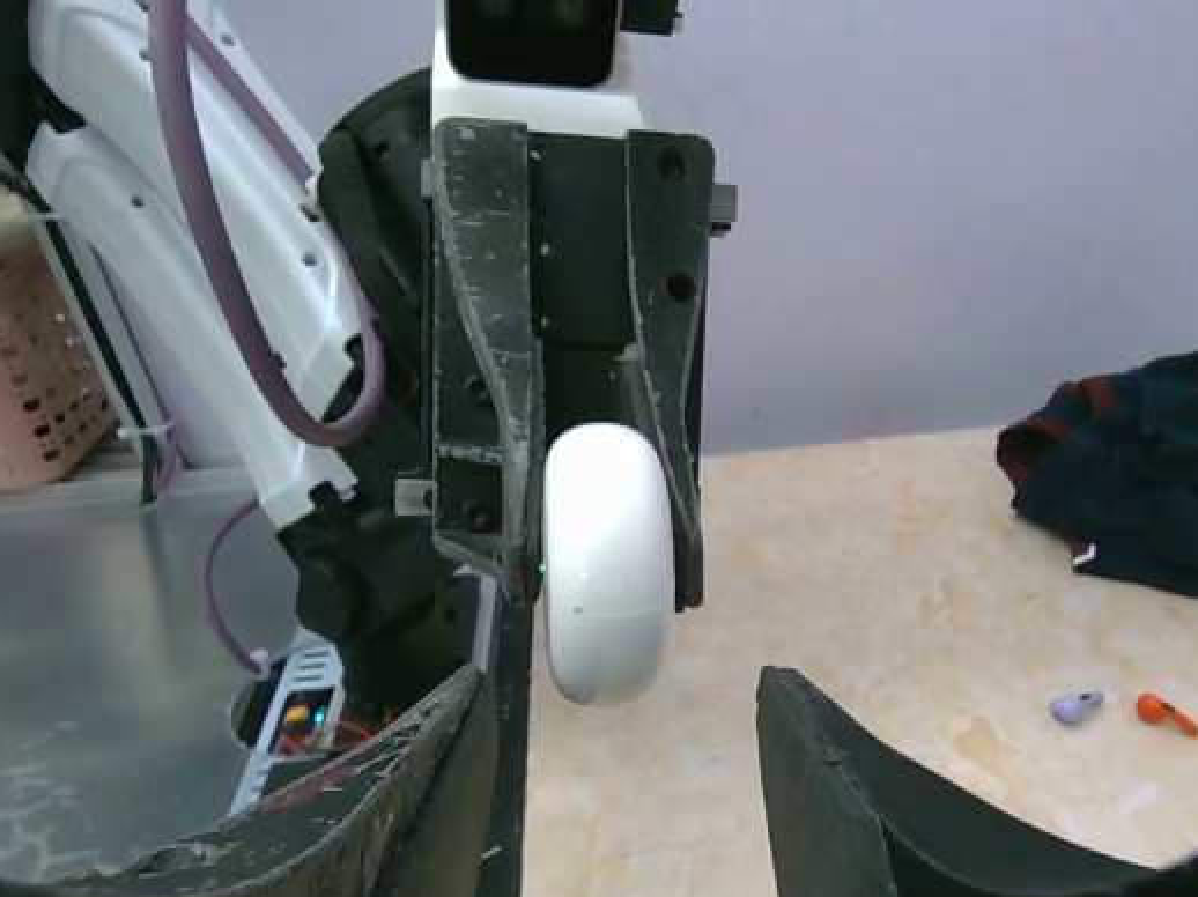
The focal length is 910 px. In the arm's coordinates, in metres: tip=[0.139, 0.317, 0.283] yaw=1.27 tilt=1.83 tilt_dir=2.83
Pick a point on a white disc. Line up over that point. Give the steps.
White disc: pixel (607, 514)
Going straight down, the gripper lands at: (634, 685)
Offset right in the picture ≈ -0.003 m
Offset up in the picture ≈ 0.010 m
Picture right, in the arm's axes = (cos(yaw), sin(yaw)) = (cos(1.27), sin(1.27)) = (0.296, 0.955)
Picture up, in the arm's axes = (-sin(yaw), cos(yaw)) = (-0.955, 0.296)
Move = offset right * picture right + offset up * picture up = -0.003 * (0.296, 0.955) + 0.010 * (-0.955, 0.296) = (-0.010, 0.000) m
Target = tip + move = (0.139, 0.317) + (-0.010, 0.000) = (0.129, 0.317) m
Distance to move = sqrt((-0.010)^2 + 0.000^2) = 0.010 m
Lined up before moving (within 0.02 m)? 0.010 < 0.02, so yes
